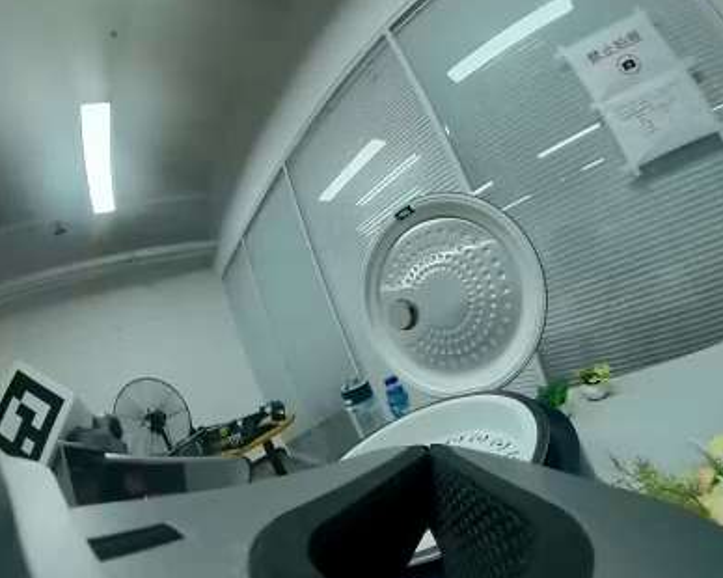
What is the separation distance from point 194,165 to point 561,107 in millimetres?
3341

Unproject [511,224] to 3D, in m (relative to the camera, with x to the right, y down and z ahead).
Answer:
(0.160, -0.073, 0.274)

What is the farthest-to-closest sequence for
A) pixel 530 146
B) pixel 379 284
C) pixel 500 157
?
pixel 500 157 → pixel 530 146 → pixel 379 284

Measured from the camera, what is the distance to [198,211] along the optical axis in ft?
10.46

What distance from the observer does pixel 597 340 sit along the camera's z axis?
71.6cm

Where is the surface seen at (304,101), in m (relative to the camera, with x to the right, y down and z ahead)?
(-0.406, -1.193, 1.675)

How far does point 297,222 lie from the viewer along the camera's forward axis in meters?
1.94

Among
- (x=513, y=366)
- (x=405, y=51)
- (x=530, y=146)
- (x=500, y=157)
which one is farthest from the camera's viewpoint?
(x=405, y=51)

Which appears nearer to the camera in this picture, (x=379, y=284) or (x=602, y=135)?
(x=379, y=284)

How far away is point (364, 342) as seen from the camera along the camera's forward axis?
1.64 meters

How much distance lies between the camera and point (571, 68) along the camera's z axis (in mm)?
620

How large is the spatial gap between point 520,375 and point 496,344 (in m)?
0.81

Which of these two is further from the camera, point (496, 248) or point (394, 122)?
point (394, 122)

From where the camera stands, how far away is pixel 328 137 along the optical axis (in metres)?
1.56

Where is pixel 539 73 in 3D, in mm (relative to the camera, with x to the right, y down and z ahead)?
(552, -752, 702)

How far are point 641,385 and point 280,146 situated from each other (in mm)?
2310

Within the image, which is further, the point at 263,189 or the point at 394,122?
the point at 263,189

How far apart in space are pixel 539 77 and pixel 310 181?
1.38 metres

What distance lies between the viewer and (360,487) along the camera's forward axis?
0.233 ft

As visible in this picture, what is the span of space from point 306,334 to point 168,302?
2191mm

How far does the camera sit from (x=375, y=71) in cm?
123.4

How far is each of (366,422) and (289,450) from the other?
3.20 meters

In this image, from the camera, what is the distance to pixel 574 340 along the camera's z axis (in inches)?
30.57
